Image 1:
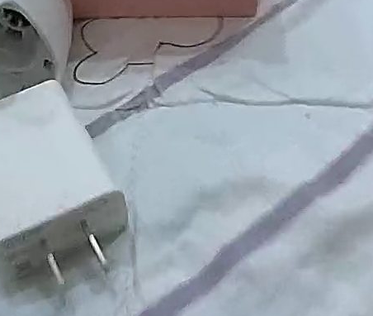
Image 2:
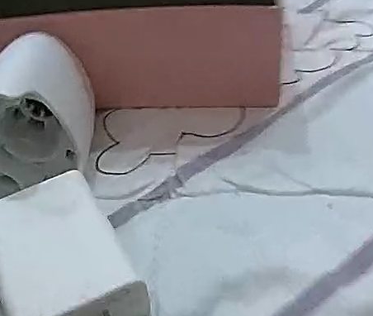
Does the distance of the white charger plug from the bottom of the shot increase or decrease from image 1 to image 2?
Decrease.
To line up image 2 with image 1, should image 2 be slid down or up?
Up.
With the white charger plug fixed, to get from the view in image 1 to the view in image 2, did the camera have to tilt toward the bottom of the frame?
No.
